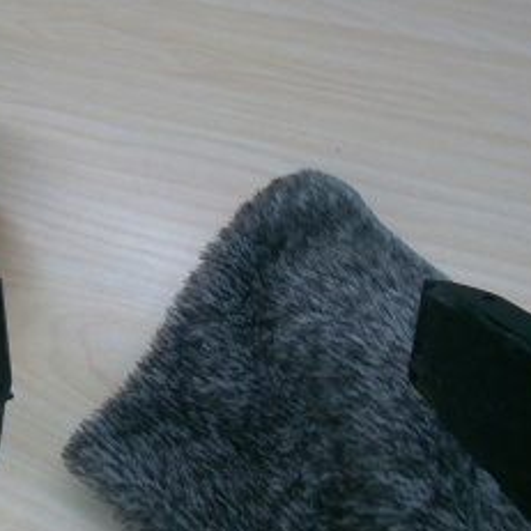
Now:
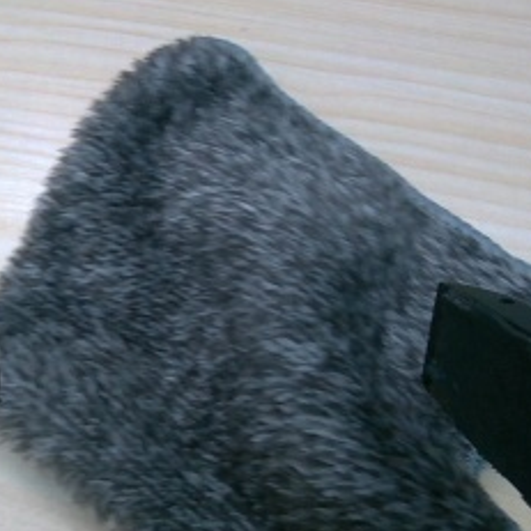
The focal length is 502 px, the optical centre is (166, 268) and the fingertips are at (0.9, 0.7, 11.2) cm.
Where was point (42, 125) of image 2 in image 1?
[153, 226]
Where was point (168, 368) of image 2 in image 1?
[274, 477]
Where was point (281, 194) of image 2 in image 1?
[386, 329]
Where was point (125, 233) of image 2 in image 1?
[245, 352]
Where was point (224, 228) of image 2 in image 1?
[335, 358]
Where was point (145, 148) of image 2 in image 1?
[262, 272]
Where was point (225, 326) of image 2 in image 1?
[332, 447]
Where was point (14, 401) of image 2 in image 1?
[141, 497]
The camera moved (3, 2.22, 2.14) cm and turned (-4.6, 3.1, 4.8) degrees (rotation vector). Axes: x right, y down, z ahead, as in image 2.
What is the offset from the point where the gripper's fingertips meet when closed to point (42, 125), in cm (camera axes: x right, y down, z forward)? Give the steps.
Same point in image 1: (153, 226)
Lens distortion: small
Without the rotation = (153, 226) rotated by (4.6, -3.1, -4.8) degrees = (120, 187)
Shift in x = 120 - 42 = 78 px
Pixels from centre = 120 - 166 = -46 px
Depth = (focal length * move right - pixels from centre * move ahead) / shift = (502 * 3 - (-46) * 2.14) / 78 = (1506 - (-98.44)) / 78 = 1604.44 / 78 = 20.6 cm
Right of the camera = (x - centre x) * depth / focal length = (42 - 166) * 20.6 / 502 = -5.1 cm
Down from the camera = (y - centre y) * depth / focal length = (125 - 268) * 20.6 / 502 = -5.9 cm
Offset = (right, down, depth) - fingertips = (-5.1, -5.9, 20.6) - (0.9, 0.7, 11.2) = (-6.0, -6.6, 9.4) cm
If I closed now, would that point be between the fingertips? no
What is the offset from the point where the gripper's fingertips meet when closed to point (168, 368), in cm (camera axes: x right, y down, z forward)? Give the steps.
Same point in image 1: (274, 477)
Lens distortion: small
Without the rotation = (274, 477) rotated by (4.6, -3.1, -4.8) degrees = (258, 421)
Shift in x = 258 - 168 = 90 px
Pixels from centre = 258 - 166 = 92 px
Depth = (focal length * move right - pixels from centre * move ahead) / shift = (502 * 3 - 92 * 2.14) / 90 = (1506 - 196.88) / 90 = 1309.12 / 90 = 14.5 cm
Right of the camera = (x - centre x) * depth / focal length = (168 - 166) * 14.5 / 502 = 0.1 cm
Down from the camera = (y - centre y) * depth / focal length = (368 - 268) * 14.5 / 502 = 2.9 cm
Offset = (right, down, depth) - fingertips = (0.1, 2.9, 14.5) - (0.9, 0.7, 11.2) = (-0.8, 2.2, 3.3) cm
If I closed now, would that point be between the fingertips? no
